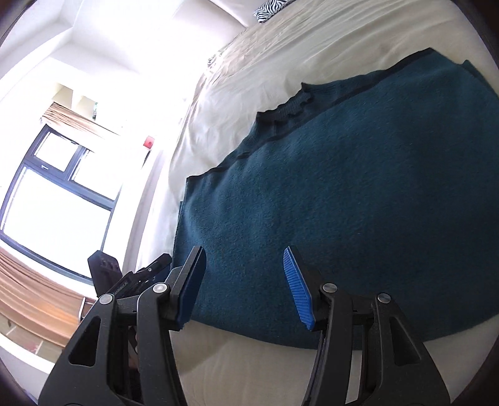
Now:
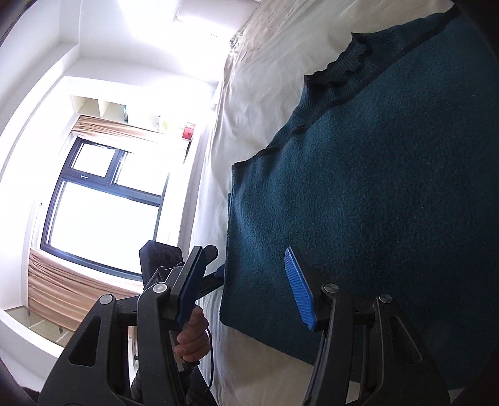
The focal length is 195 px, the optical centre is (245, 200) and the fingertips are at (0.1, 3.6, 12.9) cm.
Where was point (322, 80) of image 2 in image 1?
[270, 118]
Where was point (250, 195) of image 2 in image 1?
[198, 203]
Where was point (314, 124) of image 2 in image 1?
[254, 152]
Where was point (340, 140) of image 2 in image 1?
[268, 166]
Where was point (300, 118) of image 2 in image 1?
[246, 147]
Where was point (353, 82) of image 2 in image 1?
[291, 123]
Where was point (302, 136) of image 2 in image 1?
[245, 160]
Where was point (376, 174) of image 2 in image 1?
[287, 190]
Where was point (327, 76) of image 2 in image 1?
[274, 116]
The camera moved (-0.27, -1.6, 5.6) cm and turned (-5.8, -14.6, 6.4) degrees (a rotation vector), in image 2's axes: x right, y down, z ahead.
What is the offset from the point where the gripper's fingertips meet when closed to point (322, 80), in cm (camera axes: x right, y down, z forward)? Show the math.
In image 1: (270, 118)
Lens distortion: too large to triangulate
Depth by eye: about 16.6 cm
Right of the camera: about 8.2 cm
Down from the camera: about -12.7 cm
Offset = (right, down, depth) - fingertips = (8.2, -12.7, 16.6) - (0.1, 3.6, 12.9) = (8.1, -16.3, 3.7) cm
Would closing now pinch that exact spot? no
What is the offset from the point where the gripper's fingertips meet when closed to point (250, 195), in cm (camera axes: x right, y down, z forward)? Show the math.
In image 1: (198, 203)
Lens distortion: small
Corrected for the turn = (198, 203) rotated by (5.8, 14.6, -6.4) degrees = (248, 186)
Shift in y = 186 - 195 = -9 px, too small to triangulate
Depth by eye: about 26.0 cm
Right of the camera = (x - centre x) * depth / focal length = (250 - 245) * 26.0 / 195 = 0.7 cm
Down from the camera = (y - centre y) * depth / focal length = (195 - 200) * 26.0 / 195 = -0.7 cm
Offset = (right, down, depth) - fingertips = (0.7, -0.7, 26.0) - (0.1, 3.6, 12.9) = (0.6, -4.3, 13.1) cm
Would closing now pinch that exact spot? no
